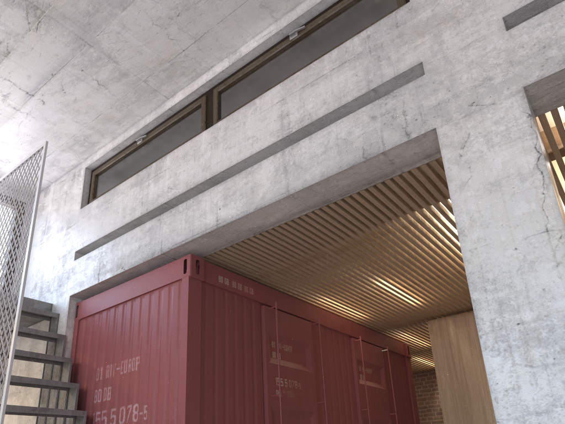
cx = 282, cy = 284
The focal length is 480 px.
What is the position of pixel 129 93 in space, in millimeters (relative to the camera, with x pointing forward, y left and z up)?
(5196, 1644, 2054)

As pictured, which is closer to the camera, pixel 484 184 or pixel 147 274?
pixel 484 184

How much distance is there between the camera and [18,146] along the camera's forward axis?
19.3ft

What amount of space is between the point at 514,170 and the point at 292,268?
2.69 m

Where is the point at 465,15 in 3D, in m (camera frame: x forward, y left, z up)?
(3.19, -1.21, 1.78)

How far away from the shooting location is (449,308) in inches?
262

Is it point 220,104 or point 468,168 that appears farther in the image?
point 220,104

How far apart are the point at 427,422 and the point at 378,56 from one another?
8688 millimetres

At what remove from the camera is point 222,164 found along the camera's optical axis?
4392 mm

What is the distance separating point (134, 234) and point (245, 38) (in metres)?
2.21

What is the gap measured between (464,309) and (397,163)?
12.8 ft

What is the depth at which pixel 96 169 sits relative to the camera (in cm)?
608

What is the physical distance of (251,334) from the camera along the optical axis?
16.3 ft

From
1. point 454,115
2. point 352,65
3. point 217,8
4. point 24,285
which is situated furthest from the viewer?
point 217,8

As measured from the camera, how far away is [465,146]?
2.93m

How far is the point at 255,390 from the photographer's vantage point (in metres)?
4.78

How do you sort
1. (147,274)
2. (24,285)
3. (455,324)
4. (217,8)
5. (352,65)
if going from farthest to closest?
(455,324) → (147,274) → (217,8) → (24,285) → (352,65)

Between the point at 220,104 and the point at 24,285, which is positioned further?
the point at 220,104

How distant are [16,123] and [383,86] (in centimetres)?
431

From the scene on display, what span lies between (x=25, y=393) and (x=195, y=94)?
385 centimetres

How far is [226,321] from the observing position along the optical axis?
4.71m

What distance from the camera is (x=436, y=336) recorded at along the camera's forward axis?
22.2 feet

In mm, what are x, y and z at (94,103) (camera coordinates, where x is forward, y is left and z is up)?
(5306, 2066, 1988)
